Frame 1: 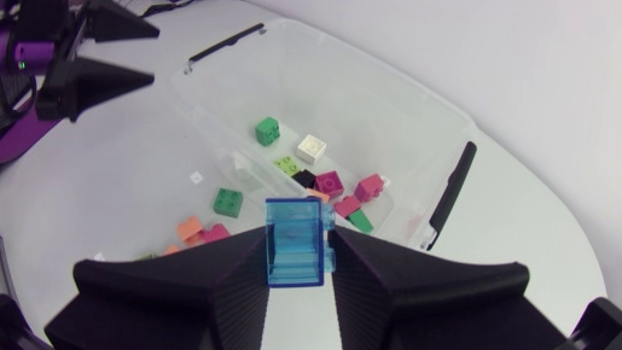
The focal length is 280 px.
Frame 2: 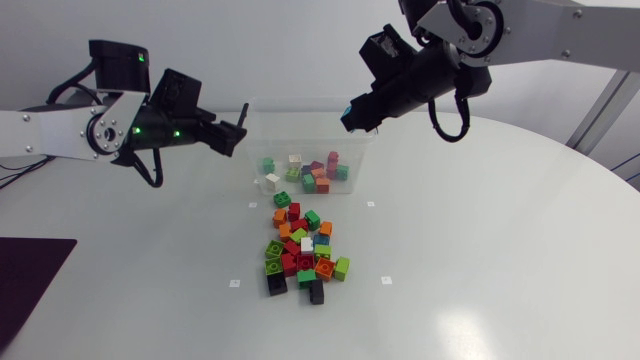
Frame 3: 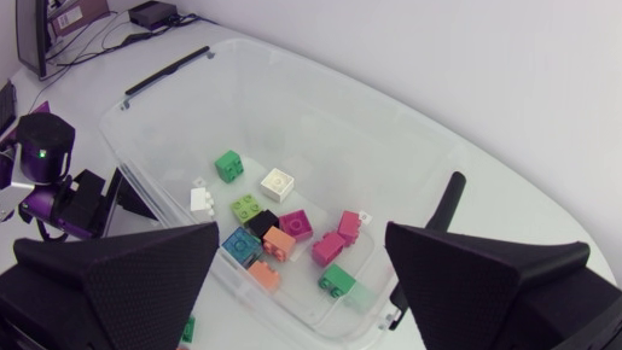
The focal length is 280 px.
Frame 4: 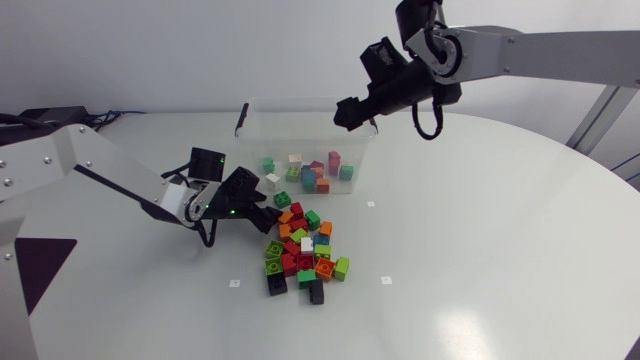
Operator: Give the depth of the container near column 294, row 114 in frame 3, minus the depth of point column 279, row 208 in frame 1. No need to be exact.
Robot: 0.20m.
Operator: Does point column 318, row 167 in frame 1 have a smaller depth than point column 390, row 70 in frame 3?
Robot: Yes.
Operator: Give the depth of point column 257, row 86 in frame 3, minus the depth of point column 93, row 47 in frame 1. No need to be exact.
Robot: -0.26m.
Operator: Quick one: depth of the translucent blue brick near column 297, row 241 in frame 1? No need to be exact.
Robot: 0.10m.
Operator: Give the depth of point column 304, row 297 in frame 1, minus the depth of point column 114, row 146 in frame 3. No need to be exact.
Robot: 0.13m.
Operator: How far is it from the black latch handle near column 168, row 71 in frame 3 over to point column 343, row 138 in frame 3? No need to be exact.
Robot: 0.19m.
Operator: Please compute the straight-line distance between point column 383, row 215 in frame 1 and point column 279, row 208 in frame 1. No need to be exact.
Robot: 0.31m.
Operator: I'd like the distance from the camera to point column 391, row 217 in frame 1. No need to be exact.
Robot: 0.37m.
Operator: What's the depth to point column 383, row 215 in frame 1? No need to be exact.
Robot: 0.38m.
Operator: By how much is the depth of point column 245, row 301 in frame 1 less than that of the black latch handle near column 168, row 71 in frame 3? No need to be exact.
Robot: 0.17m.
